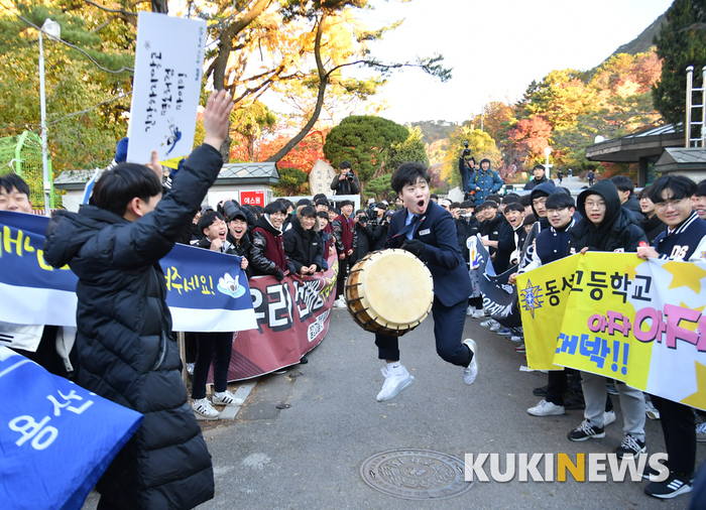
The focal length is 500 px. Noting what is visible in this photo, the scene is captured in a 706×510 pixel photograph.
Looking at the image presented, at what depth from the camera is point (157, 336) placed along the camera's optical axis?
7.44 ft

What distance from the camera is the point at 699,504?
42.9 inches

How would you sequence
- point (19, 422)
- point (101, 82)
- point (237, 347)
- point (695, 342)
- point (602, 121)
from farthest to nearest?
point (602, 121), point (101, 82), point (237, 347), point (695, 342), point (19, 422)

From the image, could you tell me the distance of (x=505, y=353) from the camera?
23.0ft

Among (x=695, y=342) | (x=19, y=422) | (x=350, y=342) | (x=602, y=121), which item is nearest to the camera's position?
(x=19, y=422)

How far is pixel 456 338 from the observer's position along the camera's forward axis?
4.15 m

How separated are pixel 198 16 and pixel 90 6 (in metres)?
2.72

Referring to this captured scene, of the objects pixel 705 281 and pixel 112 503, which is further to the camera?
pixel 705 281

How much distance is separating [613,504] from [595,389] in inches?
45.4

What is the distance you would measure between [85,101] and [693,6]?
21829 mm

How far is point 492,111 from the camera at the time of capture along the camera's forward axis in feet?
182

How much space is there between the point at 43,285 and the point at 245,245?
8.37 feet

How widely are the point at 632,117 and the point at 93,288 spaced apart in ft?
132

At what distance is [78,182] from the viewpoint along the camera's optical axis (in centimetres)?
1498

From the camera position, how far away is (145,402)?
2.19 meters

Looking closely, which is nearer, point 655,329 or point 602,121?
point 655,329

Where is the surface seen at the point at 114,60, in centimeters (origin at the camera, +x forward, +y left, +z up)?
(909, 437, 356)

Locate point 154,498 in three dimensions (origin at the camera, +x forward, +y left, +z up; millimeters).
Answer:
(2164, 865, -1063)

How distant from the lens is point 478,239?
8.43 meters

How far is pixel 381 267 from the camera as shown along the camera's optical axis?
3.85 m

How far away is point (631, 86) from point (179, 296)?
49118mm

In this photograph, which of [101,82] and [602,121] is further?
[602,121]

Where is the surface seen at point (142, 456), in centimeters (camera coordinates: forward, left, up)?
(217, 92, -88)
